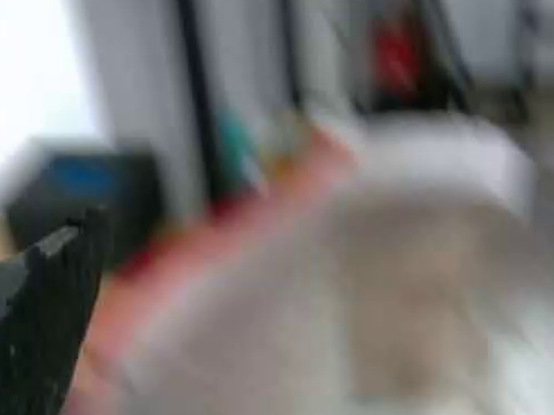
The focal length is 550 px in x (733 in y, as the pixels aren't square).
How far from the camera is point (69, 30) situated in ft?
2.461

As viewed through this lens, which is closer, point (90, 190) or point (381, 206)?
point (381, 206)

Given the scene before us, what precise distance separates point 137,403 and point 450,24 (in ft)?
9.219

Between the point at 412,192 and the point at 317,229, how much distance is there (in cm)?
6.1

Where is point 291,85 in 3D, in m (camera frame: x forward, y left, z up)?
(1.428, -0.040, 0.237)

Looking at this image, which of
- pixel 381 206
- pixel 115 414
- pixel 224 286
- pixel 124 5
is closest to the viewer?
pixel 115 414

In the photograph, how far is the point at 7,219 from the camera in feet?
2.437

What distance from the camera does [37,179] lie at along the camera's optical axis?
2.495 ft

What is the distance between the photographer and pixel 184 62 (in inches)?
34.08

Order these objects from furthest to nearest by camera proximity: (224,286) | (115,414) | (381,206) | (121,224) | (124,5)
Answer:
(124,5) → (121,224) → (381,206) → (224,286) → (115,414)

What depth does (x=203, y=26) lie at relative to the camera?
856 mm

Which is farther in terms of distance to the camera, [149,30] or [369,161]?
[149,30]

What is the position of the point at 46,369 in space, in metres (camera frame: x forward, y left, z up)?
(0.097, 0.041, -0.022)

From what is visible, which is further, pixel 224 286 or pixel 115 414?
pixel 224 286

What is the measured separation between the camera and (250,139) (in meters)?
1.135

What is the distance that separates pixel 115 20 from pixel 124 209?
24.3 centimetres

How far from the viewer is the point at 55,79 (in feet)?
2.595

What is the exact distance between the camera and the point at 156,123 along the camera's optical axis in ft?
3.069

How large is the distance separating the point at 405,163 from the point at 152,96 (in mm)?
679

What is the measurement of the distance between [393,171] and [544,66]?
2.733 metres

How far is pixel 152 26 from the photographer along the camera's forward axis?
0.905 m

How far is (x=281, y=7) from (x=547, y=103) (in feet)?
5.828

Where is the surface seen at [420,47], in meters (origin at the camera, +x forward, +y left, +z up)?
(2.680, -0.708, 0.590)
